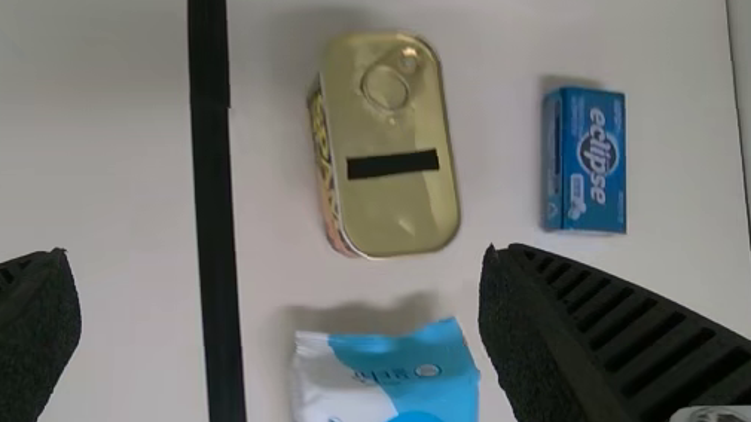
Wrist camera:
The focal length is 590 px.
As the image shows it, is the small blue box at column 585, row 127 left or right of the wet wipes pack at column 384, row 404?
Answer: right
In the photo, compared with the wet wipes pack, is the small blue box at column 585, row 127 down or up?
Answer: up
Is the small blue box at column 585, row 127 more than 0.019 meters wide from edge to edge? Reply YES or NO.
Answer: YES
